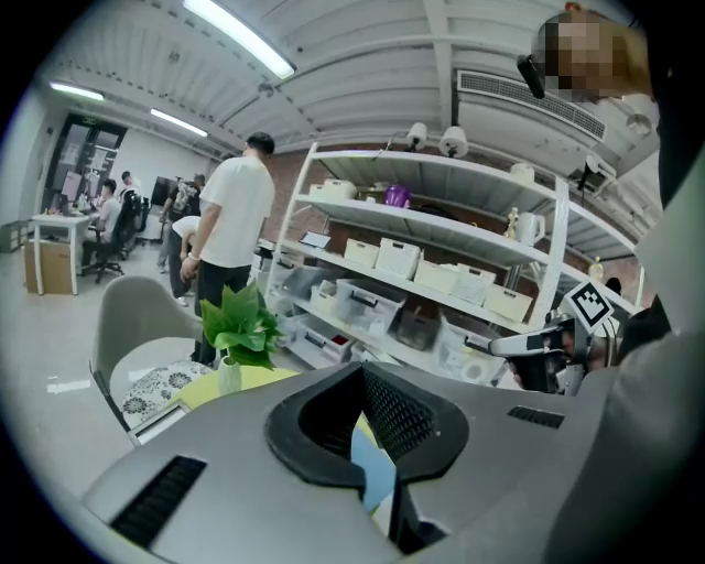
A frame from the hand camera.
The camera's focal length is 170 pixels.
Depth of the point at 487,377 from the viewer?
72.4 centimeters or so.

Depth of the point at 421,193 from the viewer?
146.1 centimeters or so.

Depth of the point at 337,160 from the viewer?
126.6 centimeters or so.

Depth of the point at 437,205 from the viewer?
145.2 centimeters or so.

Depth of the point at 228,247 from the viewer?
81.4 centimeters or so.

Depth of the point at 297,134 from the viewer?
221.8 centimeters or so.

